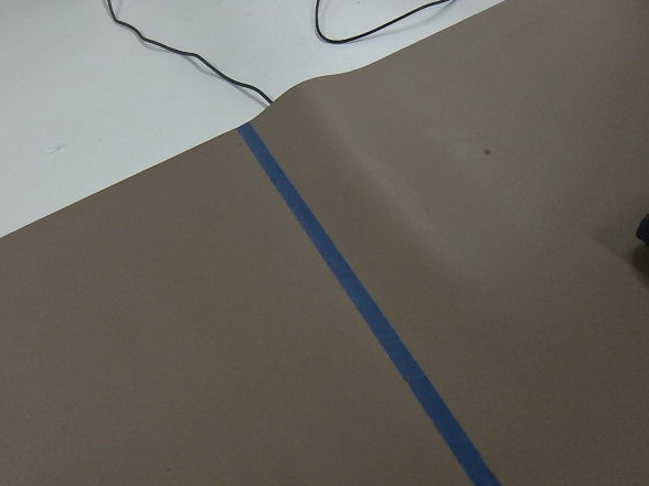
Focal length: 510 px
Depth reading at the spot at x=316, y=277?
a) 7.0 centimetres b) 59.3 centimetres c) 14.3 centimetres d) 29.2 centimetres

d

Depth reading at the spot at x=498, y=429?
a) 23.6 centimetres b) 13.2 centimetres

a

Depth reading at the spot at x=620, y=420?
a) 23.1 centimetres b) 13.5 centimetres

a

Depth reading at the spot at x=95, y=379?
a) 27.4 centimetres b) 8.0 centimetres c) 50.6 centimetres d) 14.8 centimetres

a

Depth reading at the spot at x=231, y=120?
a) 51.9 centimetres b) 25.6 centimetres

a

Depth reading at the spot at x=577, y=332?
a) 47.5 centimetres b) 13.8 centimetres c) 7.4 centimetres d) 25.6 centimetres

d

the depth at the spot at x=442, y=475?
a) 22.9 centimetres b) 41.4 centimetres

a

